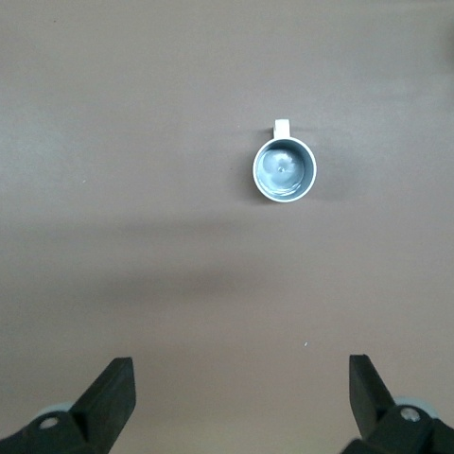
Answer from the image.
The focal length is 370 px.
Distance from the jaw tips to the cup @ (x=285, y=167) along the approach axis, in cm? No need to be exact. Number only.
41
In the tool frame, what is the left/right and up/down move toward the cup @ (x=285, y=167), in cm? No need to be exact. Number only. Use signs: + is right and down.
4, -11
